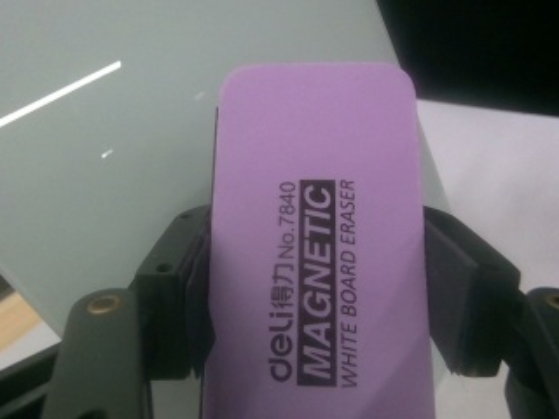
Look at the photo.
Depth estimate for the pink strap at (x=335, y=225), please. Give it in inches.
not in frame
What's the distance to the eraser at (x=320, y=254) from the camera position, in inches?
3.4 inches
